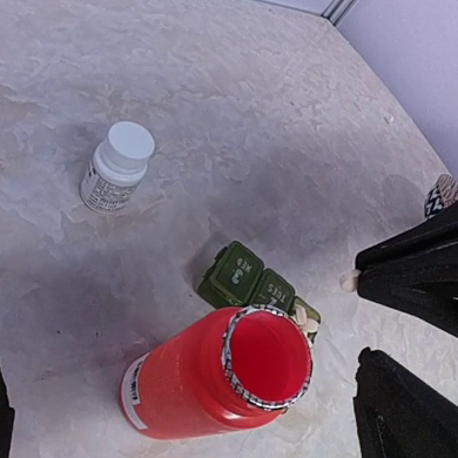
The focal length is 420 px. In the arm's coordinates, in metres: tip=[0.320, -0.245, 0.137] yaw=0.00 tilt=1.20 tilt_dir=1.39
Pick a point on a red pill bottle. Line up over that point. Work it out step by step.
Red pill bottle: pixel (176, 383)
Where the gripper would land: (72, 425)
Offset right in the picture ≈ 0.024 m
Offset up in the picture ≈ 0.013 m
Picture right, in the arm's axes = (cos(yaw), sin(yaw)) = (cos(0.00), sin(0.00)) = (1.000, 0.000)
Picture up, in the arm's axes = (-sin(yaw), cos(yaw)) = (0.000, 1.000)
Move = offset right × picture right + offset up × picture up = 0.024 × (1.000, 0.000) + 0.013 × (0.000, 1.000) = (0.024, 0.013) m
Target = tip + move = (0.320, -0.245) + (0.024, 0.013) = (0.344, -0.232) m
Length of the move = √(0.024² + 0.013²) = 0.027 m
Already lined up (within 0.02 m)? 0.027 ≥ 0.02, so no
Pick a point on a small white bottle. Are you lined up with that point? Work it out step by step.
Small white bottle: pixel (119, 164)
Where the gripper would land: (72, 425)
Offset right in the picture ≈ 0.000 m
Offset up in the picture ≈ 0.137 m
Picture right, in the arm's axes = (cos(yaw), sin(yaw)) = (cos(0.00), sin(0.00)) = (1.000, 0.000)
Picture up, in the arm's axes = (-sin(yaw), cos(yaw)) = (0.000, 1.000)
Move = offset right × picture right + offset up × picture up = 0.000 × (1.000, 0.000) + 0.137 × (0.000, 1.000) = (0.000, 0.137) m
Target = tip + move = (0.320, -0.245) + (0.000, 0.137) = (0.320, -0.108) m
Length of the move = √(0.000² + 0.137²) = 0.137 m
Lined up (within 0.02 m)? 0.137 ≥ 0.02, so no
